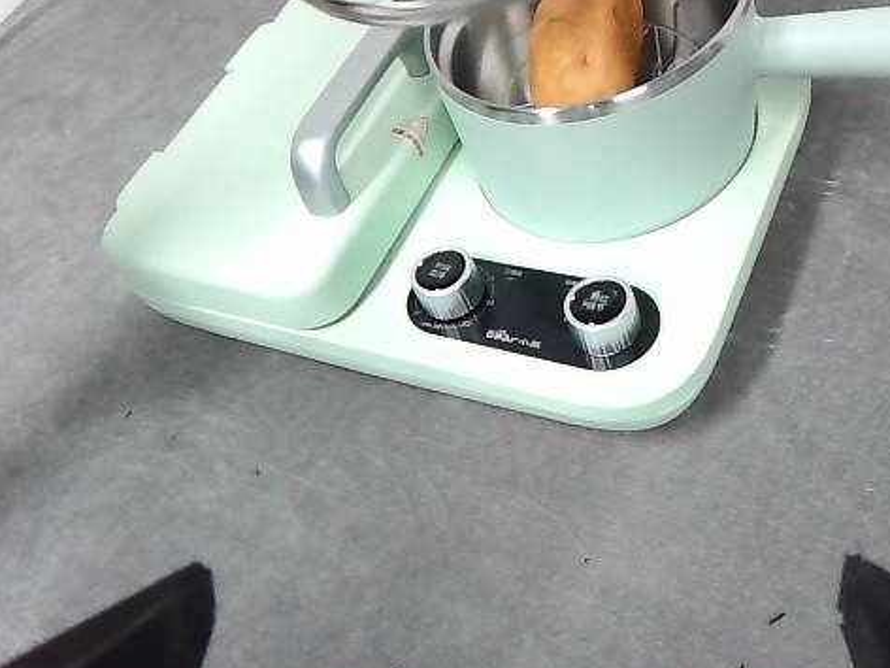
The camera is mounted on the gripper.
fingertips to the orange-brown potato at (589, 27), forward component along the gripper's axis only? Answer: ~32.0 centimetres
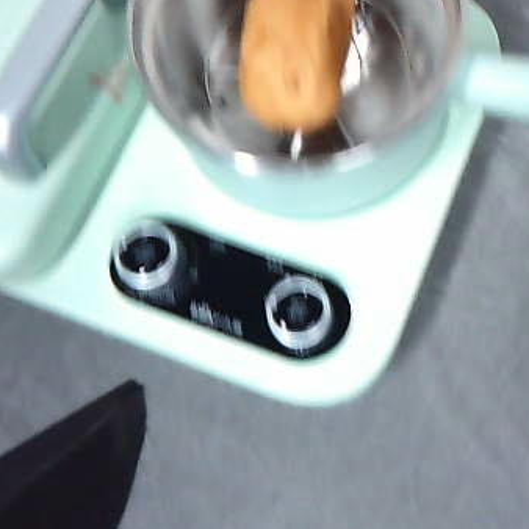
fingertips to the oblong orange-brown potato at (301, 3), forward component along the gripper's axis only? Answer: ~23.1 centimetres
